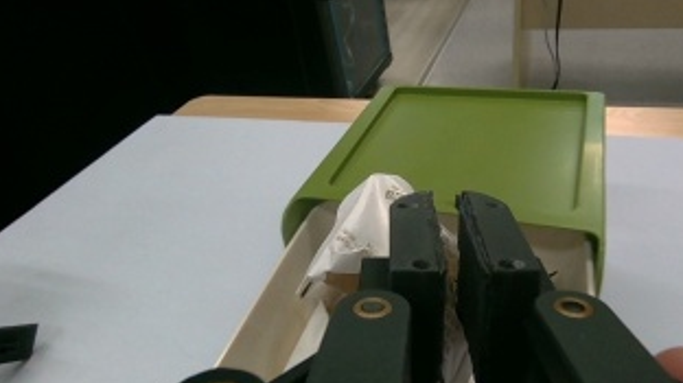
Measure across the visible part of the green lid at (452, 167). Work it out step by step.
Real size ≈ 13.6 cm
Edges: (332, 151), (603, 188)
Size in the image = √((603 − 332)² + (188 − 151)²) = 274 px
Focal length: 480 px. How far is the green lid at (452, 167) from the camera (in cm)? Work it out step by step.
Depth = focal length × real size ÷ size in the image = 480 × 13.6 ÷ 274 = 23.8 cm
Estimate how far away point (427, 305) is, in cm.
7.8
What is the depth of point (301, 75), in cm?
145.5
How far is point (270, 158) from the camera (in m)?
0.51
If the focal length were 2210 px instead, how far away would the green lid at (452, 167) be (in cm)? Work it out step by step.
Depth = focal length × real size ÷ size in the image = 2210 × 13.6 ÷ 274 = 109.7 cm
